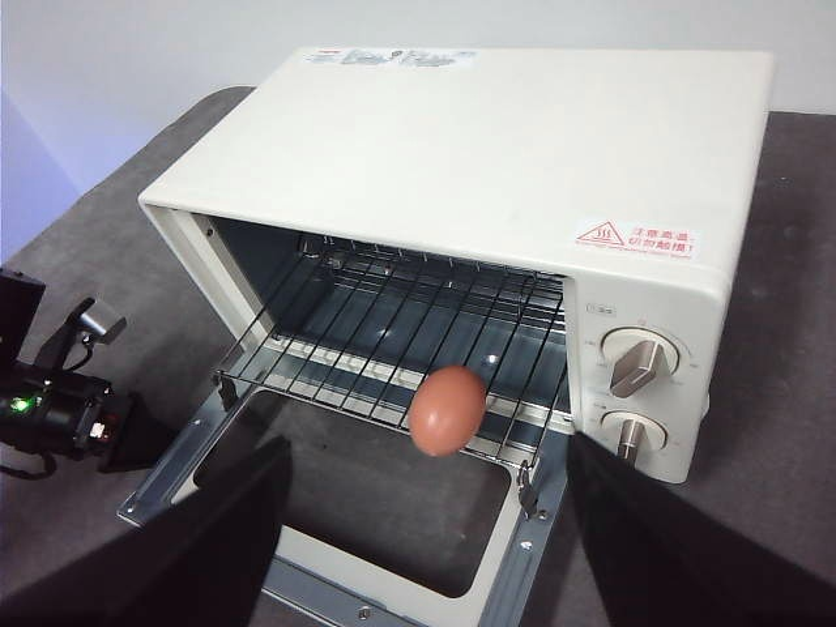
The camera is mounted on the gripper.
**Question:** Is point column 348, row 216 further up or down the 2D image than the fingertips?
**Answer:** up

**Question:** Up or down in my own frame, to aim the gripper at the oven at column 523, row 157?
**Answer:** up

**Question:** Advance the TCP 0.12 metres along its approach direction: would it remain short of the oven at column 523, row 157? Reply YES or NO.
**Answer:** YES

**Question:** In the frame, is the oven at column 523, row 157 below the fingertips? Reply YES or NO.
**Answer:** NO

